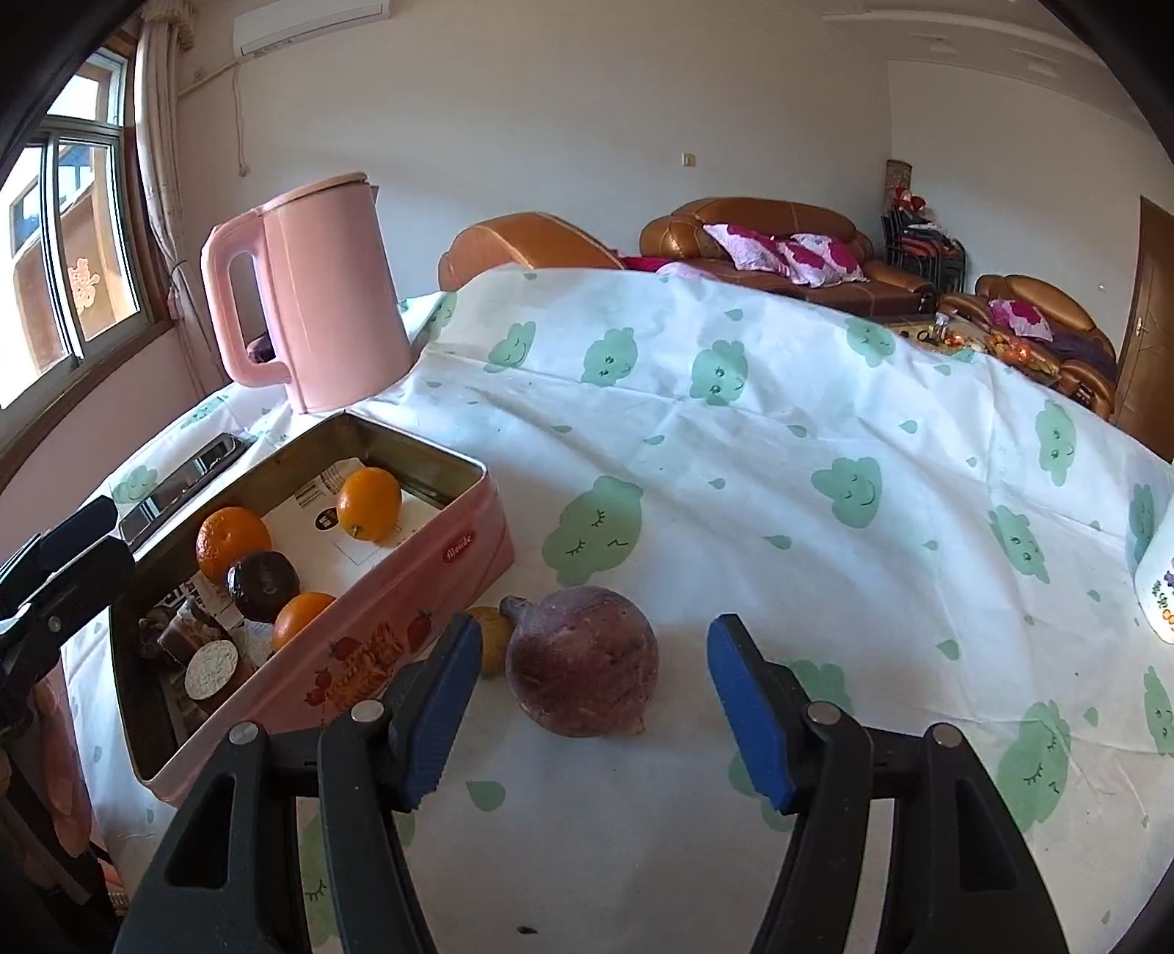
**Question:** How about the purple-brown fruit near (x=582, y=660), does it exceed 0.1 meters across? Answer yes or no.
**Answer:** No

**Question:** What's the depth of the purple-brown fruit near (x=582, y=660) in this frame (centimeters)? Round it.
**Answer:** Around 11 centimeters

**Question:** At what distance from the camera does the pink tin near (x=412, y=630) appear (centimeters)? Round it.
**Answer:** Around 16 centimeters

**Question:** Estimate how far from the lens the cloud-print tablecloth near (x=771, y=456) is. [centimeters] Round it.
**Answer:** Around 26 centimeters

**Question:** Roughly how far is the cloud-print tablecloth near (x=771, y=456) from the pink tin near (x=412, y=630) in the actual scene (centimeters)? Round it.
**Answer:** Around 22 centimeters

